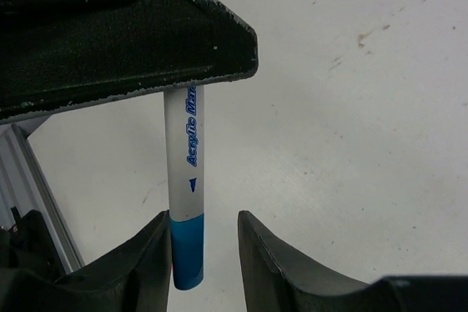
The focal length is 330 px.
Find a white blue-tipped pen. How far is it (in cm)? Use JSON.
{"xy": [183, 103], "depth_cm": 9.6}
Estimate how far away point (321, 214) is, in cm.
35.2
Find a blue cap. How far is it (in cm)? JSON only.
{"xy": [187, 234], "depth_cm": 11.4}
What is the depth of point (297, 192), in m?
0.370
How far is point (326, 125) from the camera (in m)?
0.387
